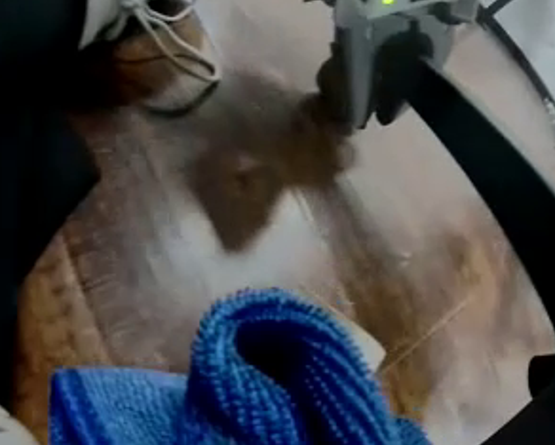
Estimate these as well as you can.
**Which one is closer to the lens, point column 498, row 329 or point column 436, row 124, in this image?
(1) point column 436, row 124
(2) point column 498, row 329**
(1)

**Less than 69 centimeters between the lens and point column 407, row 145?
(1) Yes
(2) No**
(1)

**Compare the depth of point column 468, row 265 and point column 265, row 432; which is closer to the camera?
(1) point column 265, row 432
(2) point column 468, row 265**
(1)

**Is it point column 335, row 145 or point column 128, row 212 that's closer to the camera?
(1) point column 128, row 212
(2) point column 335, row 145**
(1)

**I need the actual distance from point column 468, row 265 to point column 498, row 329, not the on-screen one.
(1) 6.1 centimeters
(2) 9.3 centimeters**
(2)

